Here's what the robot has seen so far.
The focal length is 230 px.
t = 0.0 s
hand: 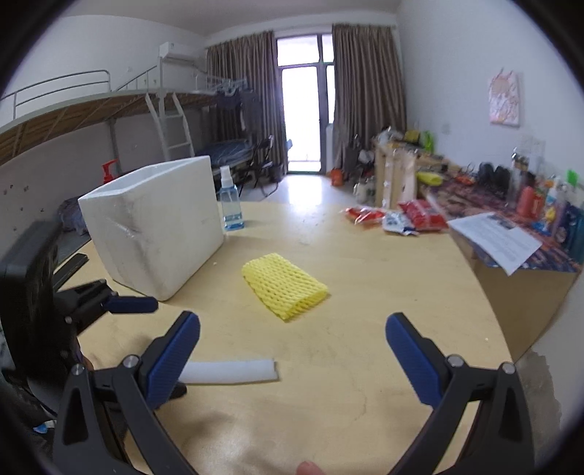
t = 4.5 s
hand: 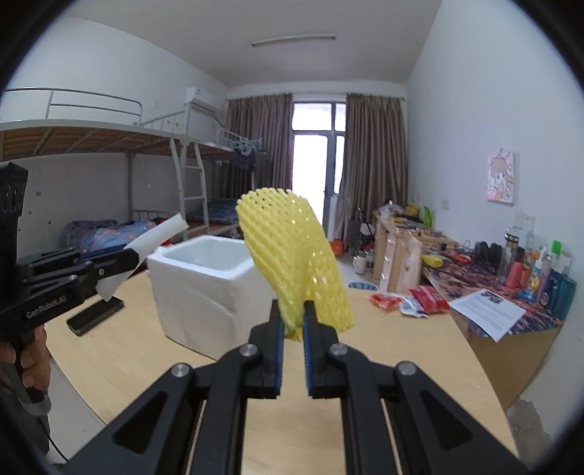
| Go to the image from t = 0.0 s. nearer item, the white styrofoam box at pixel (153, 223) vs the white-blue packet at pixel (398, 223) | The white styrofoam box. |
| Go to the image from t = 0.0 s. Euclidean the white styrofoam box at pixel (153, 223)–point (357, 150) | 10 feet. |
